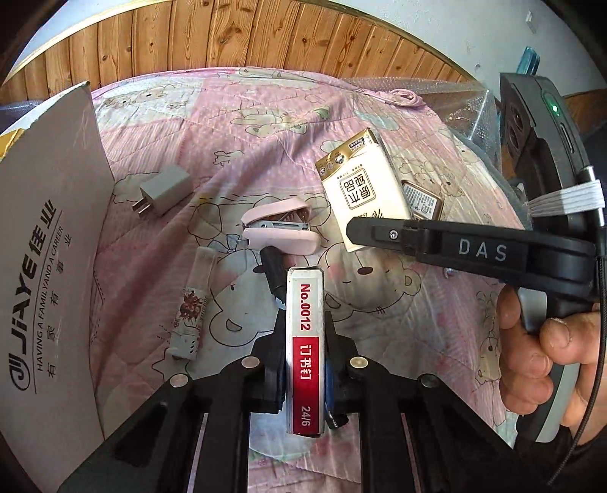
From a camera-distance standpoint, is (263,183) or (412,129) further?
(412,129)

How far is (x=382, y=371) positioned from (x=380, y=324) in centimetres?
10.2

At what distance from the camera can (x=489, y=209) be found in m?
0.345

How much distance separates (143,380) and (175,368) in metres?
0.026

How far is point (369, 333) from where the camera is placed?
0.536 ft

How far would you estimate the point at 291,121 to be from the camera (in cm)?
30.4

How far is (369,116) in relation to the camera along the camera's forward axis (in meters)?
0.399

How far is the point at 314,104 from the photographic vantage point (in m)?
0.368

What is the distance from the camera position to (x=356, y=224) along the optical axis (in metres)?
0.147

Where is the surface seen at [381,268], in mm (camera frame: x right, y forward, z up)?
(69, 198, -10)

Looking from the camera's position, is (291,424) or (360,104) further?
(360,104)

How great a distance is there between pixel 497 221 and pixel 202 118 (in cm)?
54.3

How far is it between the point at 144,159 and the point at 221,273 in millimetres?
180

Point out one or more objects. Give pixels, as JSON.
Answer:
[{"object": "cardboard box", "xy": [49, 242]}]

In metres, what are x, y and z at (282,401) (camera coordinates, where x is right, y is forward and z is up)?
(-0.008, 0.072, -0.052)

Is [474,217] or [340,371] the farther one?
[474,217]

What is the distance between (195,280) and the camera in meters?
0.151

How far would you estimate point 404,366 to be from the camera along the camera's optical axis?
6.05 inches
